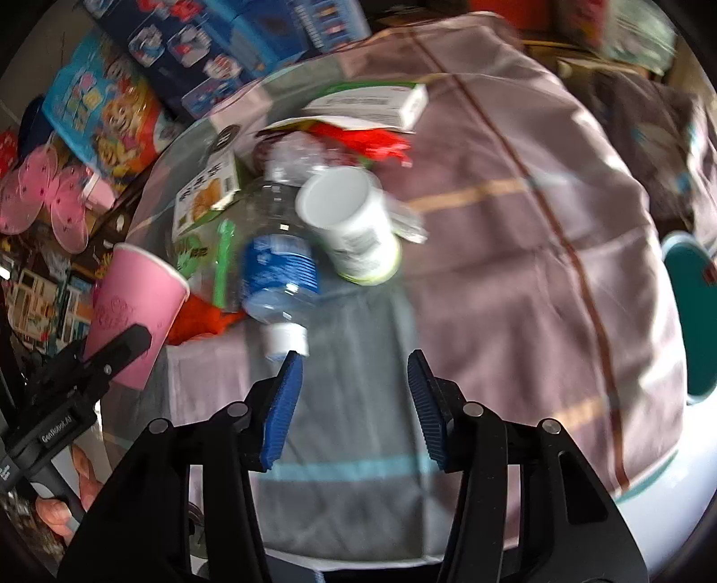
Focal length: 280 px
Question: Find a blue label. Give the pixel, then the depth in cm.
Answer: 278,278, 18.6 cm

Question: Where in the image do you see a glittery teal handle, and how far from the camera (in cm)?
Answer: I can't spot any glittery teal handle.

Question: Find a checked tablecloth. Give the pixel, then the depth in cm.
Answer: 538,269, 18.0 cm

